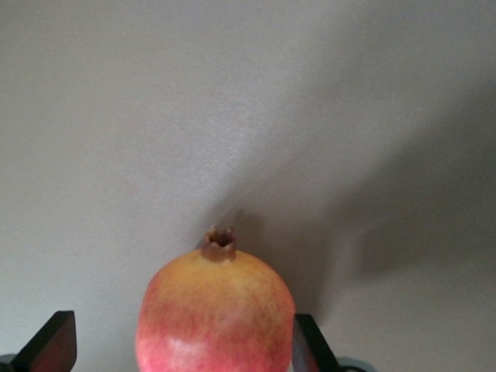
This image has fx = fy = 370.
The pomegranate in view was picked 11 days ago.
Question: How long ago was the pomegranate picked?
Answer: 11 days ago

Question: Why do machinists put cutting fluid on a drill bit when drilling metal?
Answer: It cools and lubricates the bit so that it cuts better and lasts longer.

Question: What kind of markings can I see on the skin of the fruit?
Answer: Its skin has mottled red and yellow patches with fine speckles.

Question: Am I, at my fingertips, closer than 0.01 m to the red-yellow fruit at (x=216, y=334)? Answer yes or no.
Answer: No.

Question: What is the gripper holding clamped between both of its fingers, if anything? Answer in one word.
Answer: Nothing

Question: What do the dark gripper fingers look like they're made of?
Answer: They look like they're made of black plastic or rubber.

